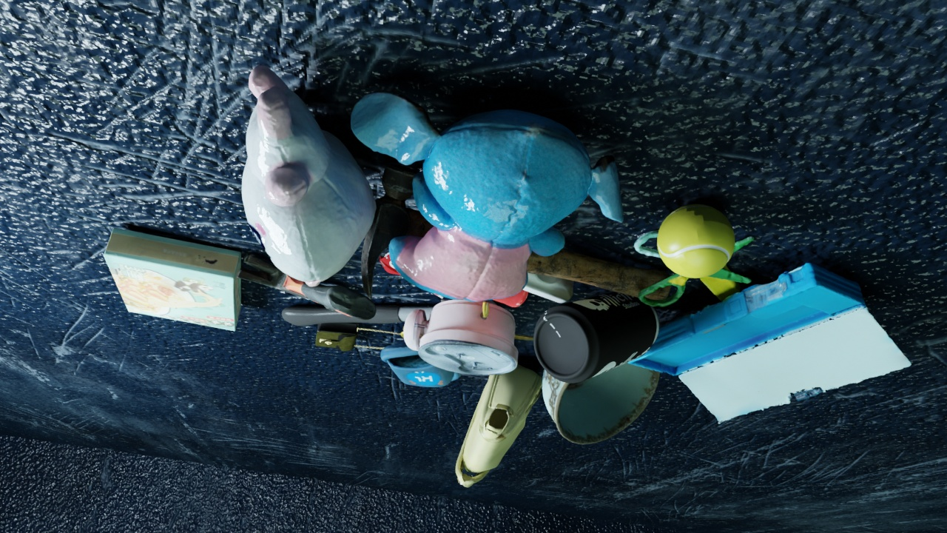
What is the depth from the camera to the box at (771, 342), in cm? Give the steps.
Edges: (632, 363), (862, 294)
True size across the line of sight ≈ 26.8 cm
Size in pixels = √((862 - 632)² + (363 - 294)²) = 240 px
Focal length ≈ 680 px
Depth = focal length · true size / size in pixels = 680 · 26.8 / 240 = 75.9 cm
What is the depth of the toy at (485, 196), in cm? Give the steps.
Edges: (352, 111), (621, 220)
True size across the line of sight ≈ 23.1 cm
Size in pixels = √((621 - 352)² + (220 - 111)²) = 290 px
Depth = focal length · true size / size in pixels = 680 · 23.1 / 290 = 54.2 cm
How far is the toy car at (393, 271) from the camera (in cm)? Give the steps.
Edges: (384, 253), (442, 299)
True size across the line of sight ≈ 8.4 cm
Size in pixels = √((442 - 384)² + (299 - 253)²) = 74 px
Depth = focal length · true size / size in pixels = 680 · 8.4 / 74 = 77.2 cm
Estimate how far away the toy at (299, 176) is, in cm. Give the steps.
Edges: (249, 74), (360, 243)
True size across the line of sight ≈ 15.8 cm
Size in pixels = √((360 - 249)² + (243 - 74)²) = 202 px
Depth = focal length · true size / size in pixels = 680 · 15.8 / 202 = 53.2 cm
